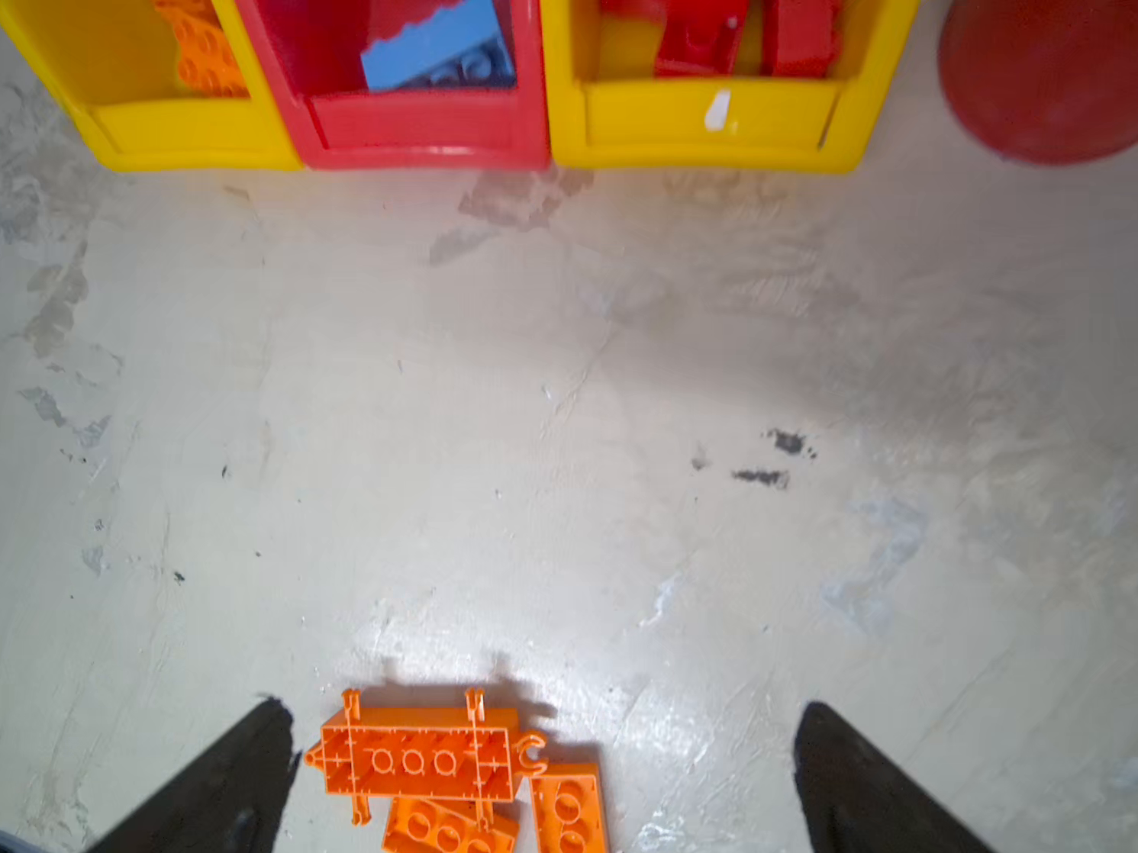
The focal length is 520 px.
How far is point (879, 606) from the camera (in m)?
0.222
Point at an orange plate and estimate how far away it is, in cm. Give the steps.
Location: (564, 790)
Edges: (538, 845), (606, 836)
Size in pixels = sqrt((606 - 538)^2 + (845 - 836)^2) = 69 px
Actual size: about 3.3 cm
Distance = focal length * actual size / size in pixels = 520 * 3.3 / 69 = 24.9 cm
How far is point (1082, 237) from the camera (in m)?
0.206
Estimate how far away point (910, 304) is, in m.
0.218
